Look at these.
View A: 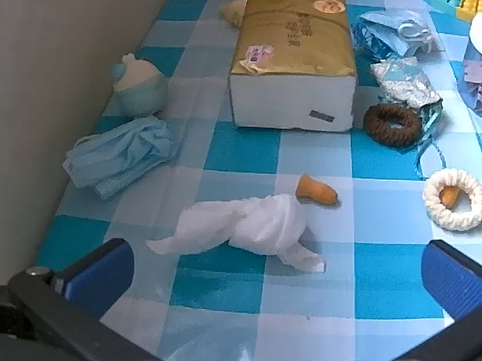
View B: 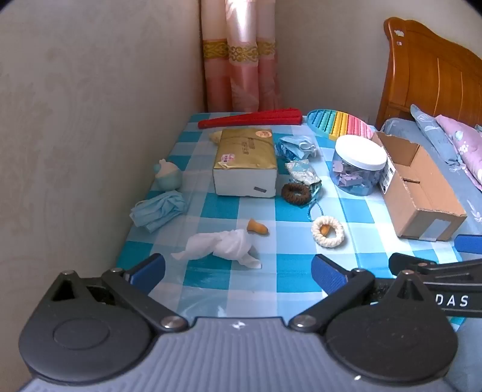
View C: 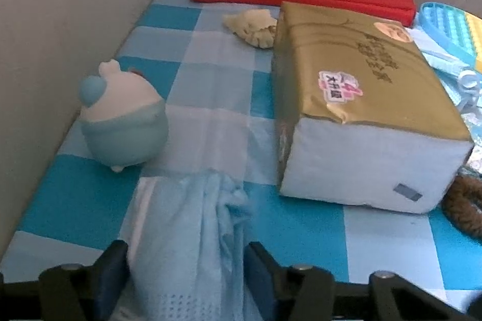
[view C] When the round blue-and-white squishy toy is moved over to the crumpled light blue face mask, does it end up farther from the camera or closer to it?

closer

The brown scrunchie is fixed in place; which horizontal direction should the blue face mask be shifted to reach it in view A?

right

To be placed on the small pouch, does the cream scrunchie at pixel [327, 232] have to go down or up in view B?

up

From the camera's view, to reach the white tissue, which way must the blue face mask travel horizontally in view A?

right

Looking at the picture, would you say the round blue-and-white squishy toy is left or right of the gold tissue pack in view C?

left

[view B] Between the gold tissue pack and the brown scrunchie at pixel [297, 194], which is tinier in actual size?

brown scrunchie

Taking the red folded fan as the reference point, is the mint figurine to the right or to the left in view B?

left

